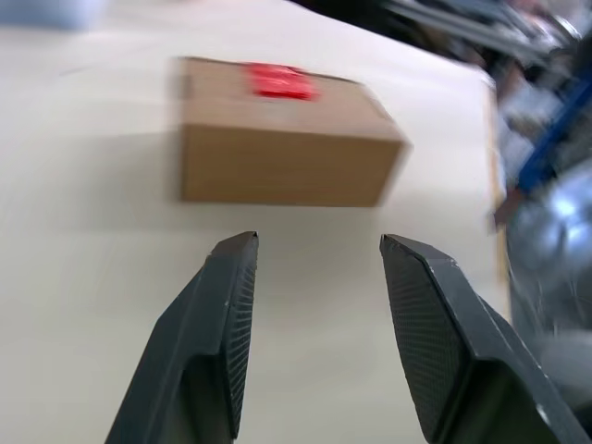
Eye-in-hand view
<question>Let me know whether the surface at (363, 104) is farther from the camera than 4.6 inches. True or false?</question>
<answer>True.</answer>
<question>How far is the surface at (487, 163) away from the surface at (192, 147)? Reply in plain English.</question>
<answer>roughly 11.7 inches</answer>
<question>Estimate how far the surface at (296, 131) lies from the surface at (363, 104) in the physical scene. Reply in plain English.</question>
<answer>roughly 3.1 inches</answer>
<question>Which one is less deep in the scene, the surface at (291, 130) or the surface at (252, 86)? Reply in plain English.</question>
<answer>The surface at (291, 130), by the look of it.</answer>
